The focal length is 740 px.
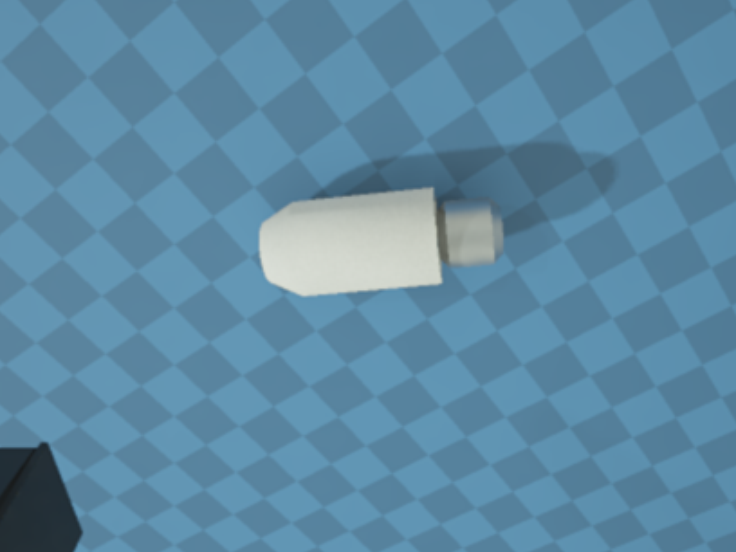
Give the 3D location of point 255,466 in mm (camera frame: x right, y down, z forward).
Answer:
(-33, 56, 216)

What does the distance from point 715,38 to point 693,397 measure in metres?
0.093

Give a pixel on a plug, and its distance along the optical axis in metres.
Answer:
(377, 240), 0.155 metres

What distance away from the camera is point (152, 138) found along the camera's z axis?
169 millimetres

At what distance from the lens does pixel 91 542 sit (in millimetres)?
237

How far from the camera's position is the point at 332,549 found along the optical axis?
23.1cm

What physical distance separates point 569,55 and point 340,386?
10.1 centimetres

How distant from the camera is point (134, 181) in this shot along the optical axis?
0.572ft

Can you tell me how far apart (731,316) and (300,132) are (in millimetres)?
114

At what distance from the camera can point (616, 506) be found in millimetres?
213

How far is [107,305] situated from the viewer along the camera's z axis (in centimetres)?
19.2

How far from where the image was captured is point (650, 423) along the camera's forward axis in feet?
0.647

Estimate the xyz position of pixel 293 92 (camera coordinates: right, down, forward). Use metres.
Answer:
(-0.016, -0.039, 0.162)

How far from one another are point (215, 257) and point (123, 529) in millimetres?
107

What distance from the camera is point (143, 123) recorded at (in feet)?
0.550
